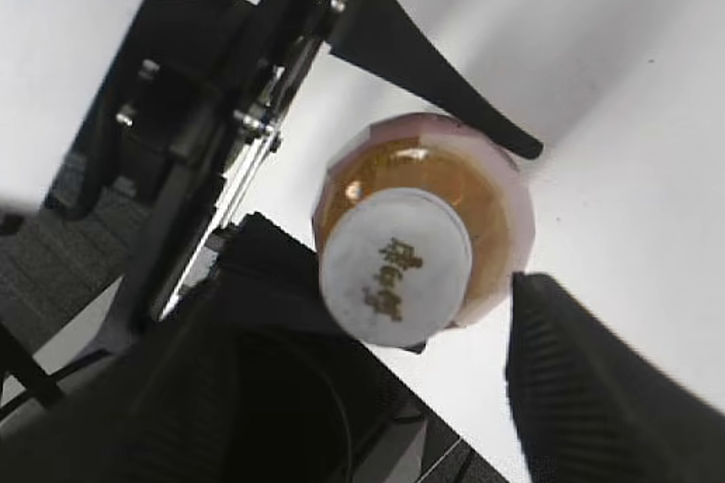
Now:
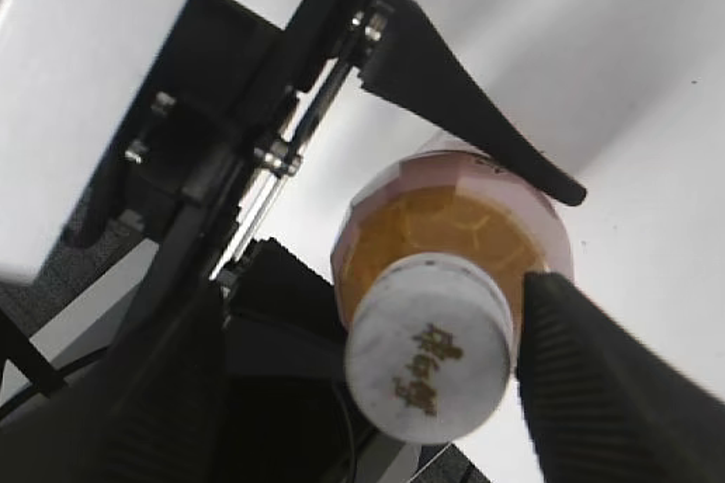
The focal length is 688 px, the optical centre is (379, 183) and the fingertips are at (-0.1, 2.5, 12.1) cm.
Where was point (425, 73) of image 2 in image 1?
[386, 38]
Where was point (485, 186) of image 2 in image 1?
[447, 138]
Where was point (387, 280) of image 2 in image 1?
[356, 207]
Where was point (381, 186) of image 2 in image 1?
[353, 148]
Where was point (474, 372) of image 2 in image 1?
[433, 278]
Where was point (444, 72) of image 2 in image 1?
[405, 36]
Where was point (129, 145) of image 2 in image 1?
[120, 108]
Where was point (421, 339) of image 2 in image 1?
[386, 251]
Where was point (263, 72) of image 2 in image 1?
[239, 43]
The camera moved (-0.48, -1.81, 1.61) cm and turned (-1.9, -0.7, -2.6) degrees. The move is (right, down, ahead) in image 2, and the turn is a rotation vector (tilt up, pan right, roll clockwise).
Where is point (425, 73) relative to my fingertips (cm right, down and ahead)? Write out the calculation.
Same point in image 1: (386, 38)
Lens distortion: small
Corrected for the turn = (386, 38) rotated by (1.9, 0.7, 2.6) degrees = (402, 15)
Parallax in y = 15 - 73 = -58 px
Pixels from centre = 15 - 183 = -168 px
Depth = (focal length * move down - pixels from centre * move ahead) / parallax = (688 * (-1.81) - (-168) * 1.61) / (-58) = (-1245.28 - (-270.48)) / (-58) = -974.8 / (-58) = 16.8 cm
Right of the camera = (x - centre x) * depth / focal length = (425 - 379) * 16.8 / 688 = 1.1 cm
Down from the camera = (y - centre y) * depth / focal length = (73 - 183) * 16.8 / 688 = -2.7 cm
Offset = (right, down, depth) - fingertips = (1.1, -2.7, 16.8) - (-0.1, 2.5, 12.1) = (1.2, -5.2, 4.7) cm
Would closing now pinch that exact spot? no
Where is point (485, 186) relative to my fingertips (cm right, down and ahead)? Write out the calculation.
Same point in image 1: (447, 138)
Lens distortion: small
Corrected for the turn = (447, 138) rotated by (1.9, 0.7, 2.6) degrees = (458, 118)
Parallax in y = 118 - 186 = -68 px
Pixels from centre = 118 - 183 = -65 px
Depth = (focal length * move down - pixels from centre * move ahead) / parallax = (688 * (-1.81) - (-65) * 1.61) / (-68) = (-1245.28 - (-104.65)) / (-68) = -1140.63 / (-68) = 16.8 cm
Right of the camera = (x - centre x) * depth / focal length = (485 - 379) * 16.8 / 688 = 2.6 cm
Down from the camera = (y - centre y) * depth / focal length = (186 - 183) * 16.8 / 688 = 0.1 cm
Offset = (right, down, depth) - fingertips = (2.6, 0.1, 16.8) - (-0.1, 2.5, 12.1) = (2.7, -2.4, 4.7) cm
Would closing now pinch that exact spot? no
